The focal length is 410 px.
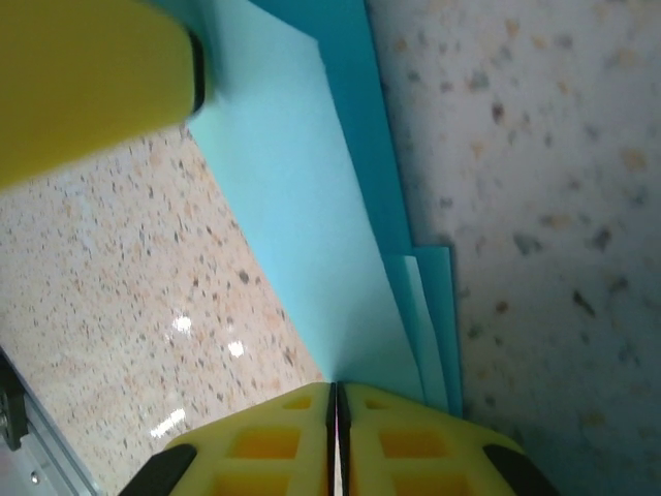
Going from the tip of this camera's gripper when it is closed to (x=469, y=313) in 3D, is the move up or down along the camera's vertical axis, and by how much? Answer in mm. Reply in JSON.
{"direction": "up", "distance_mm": 24}

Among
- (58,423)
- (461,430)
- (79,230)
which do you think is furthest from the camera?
(58,423)

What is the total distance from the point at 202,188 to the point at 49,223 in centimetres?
12.2

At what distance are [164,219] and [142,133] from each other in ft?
0.22

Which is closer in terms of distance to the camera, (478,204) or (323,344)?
(478,204)

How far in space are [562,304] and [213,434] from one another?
60mm

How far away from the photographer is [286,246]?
0.289 feet

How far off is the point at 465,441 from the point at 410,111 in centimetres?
5.6

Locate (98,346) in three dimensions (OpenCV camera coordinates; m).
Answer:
(-0.106, 0.043, 0.183)

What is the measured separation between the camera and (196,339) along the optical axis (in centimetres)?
13.1

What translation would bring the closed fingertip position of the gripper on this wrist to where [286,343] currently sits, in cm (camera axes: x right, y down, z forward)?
(-1.3, -1.1, 1.1)

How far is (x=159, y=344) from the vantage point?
0.15 meters

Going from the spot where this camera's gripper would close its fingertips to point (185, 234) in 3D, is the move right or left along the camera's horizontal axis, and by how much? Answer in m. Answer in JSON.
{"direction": "left", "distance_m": 0.045}

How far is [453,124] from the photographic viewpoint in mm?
67

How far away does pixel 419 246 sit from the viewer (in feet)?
0.25

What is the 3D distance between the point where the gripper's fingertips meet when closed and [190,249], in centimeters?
6.3

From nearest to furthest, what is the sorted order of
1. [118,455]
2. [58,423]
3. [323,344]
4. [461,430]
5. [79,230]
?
[461,430], [323,344], [79,230], [118,455], [58,423]

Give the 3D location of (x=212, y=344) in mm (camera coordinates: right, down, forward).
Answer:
(-37, 29, 126)

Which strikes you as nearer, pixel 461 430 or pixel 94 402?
pixel 461 430

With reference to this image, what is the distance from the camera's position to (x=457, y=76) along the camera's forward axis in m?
0.07

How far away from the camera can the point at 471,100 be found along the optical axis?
2.54 inches

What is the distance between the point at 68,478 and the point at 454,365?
0.30 metres

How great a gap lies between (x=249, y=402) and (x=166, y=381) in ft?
0.15

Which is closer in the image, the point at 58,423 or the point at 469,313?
the point at 469,313

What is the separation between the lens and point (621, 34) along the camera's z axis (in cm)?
5.2

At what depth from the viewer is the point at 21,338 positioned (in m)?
0.26

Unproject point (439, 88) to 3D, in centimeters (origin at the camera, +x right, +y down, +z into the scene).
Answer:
(1.8, -2.7, 6.7)
